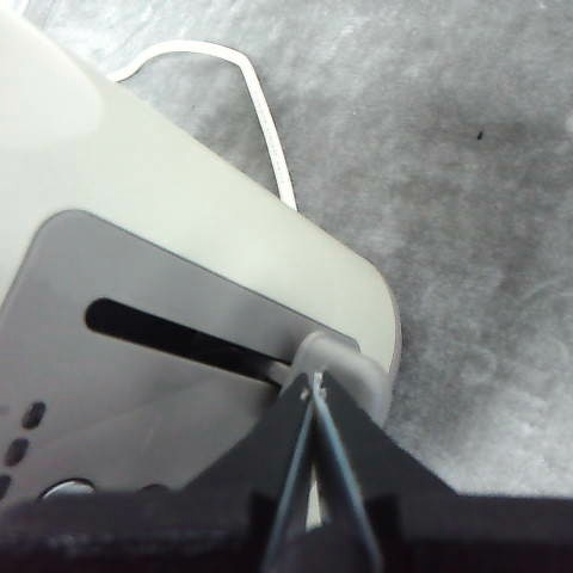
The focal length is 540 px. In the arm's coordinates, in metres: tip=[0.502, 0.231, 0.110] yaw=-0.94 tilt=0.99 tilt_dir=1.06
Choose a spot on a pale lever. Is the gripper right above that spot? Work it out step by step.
Pale lever: pixel (336, 362)
Going straight down, the gripper lands at: (448, 471)
Gap right in the image ≈ 0.000 m
Gap up in the image ≈ 0.015 m
Image right, in the arm's axes = (cos(yaw), sin(yaw)) = (cos(-0.94), sin(-0.94)) = (0.590, -0.808)
Image up, in the arm's axes = (-sin(yaw), cos(yaw)) = (0.808, 0.590)
Move = gap right * image right + gap up * image up = 0.000 * (0.590, -0.808) + 0.015 * (0.808, 0.590) = (0.012, 0.009) m
Goal = tip + move = (0.502, 0.231) + (0.012, 0.009) = (0.514, 0.240) m
Length of the move = sqrt(0.012^2 + 0.009^2) = 0.015 m
Lined up (within 0.02 m)? 0.015 < 0.02, so yes
